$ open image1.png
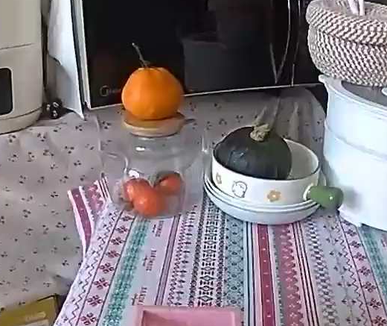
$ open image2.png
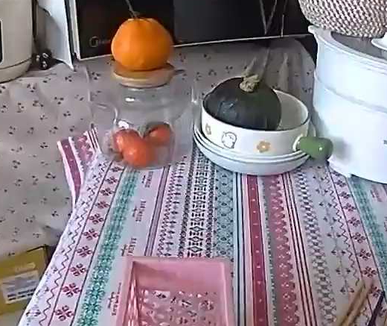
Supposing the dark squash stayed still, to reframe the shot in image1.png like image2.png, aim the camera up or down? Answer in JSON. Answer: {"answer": "down"}
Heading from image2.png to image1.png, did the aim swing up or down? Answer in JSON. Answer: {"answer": "up"}
